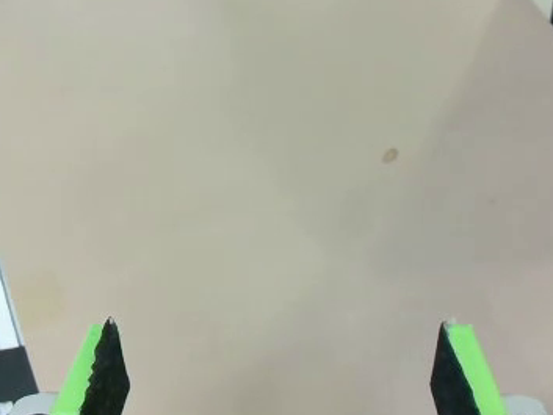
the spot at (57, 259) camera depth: 18.6 in
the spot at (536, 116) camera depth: 19.9 in
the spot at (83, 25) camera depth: 21.8 in
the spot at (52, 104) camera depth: 20.6 in
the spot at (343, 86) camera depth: 20.5 in
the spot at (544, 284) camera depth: 17.9 in
